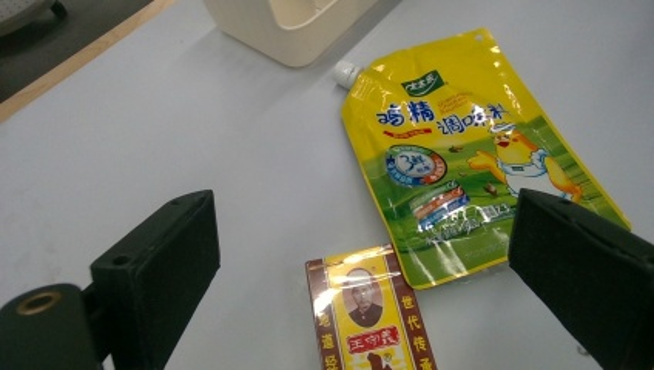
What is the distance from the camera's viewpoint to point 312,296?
0.19 metres

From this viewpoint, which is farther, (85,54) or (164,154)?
(85,54)

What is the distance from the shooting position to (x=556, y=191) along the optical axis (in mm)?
206

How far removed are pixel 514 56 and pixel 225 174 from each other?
26.8cm

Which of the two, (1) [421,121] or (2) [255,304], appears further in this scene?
(1) [421,121]

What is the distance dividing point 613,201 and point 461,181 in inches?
3.89

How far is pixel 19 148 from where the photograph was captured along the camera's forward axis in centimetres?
30.0

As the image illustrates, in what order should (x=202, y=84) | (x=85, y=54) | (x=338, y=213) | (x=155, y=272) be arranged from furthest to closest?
(x=85, y=54), (x=202, y=84), (x=338, y=213), (x=155, y=272)

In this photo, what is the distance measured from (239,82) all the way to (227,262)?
0.558 ft

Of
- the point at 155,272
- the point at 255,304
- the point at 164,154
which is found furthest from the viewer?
the point at 164,154

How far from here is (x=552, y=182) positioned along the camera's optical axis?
210 mm

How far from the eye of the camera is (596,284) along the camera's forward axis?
67 mm

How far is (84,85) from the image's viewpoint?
33.2 centimetres

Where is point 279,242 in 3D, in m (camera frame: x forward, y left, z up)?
(0.233, 0.032, -0.041)

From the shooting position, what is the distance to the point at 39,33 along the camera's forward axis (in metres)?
1.42

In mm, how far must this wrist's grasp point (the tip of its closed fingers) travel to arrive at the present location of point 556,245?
56

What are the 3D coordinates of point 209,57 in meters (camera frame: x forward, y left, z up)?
(0.331, 0.117, 0.126)

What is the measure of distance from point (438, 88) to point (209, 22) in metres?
0.25

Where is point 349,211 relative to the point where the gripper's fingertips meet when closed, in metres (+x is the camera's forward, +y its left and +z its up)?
(0.126, -0.006, -0.013)

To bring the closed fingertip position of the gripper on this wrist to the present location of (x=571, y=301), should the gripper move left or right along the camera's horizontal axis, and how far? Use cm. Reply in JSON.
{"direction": "right", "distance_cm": 4.3}

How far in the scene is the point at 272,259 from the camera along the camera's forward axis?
0.23 meters

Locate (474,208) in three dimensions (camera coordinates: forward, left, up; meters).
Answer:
(0.197, -0.087, -0.015)

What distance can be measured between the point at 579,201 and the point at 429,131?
0.349 ft

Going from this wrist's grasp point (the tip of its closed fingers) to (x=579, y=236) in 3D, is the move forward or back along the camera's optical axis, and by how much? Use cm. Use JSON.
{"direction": "back", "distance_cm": 4.2}

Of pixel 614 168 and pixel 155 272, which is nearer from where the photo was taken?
pixel 155 272

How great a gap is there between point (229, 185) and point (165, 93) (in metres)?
0.13

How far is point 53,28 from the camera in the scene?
1427 millimetres
